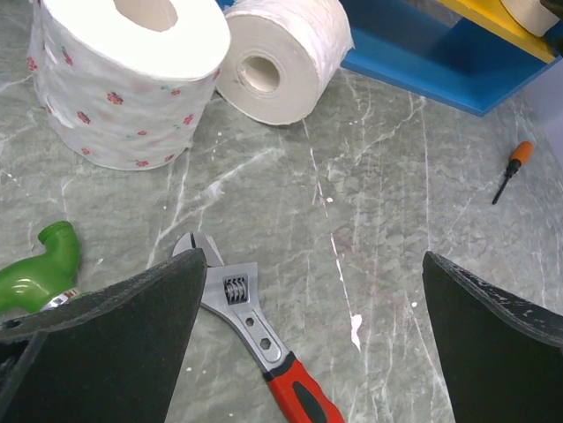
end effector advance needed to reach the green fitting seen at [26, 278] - 1.1 inches
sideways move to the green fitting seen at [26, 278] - Left by 6.7 inches
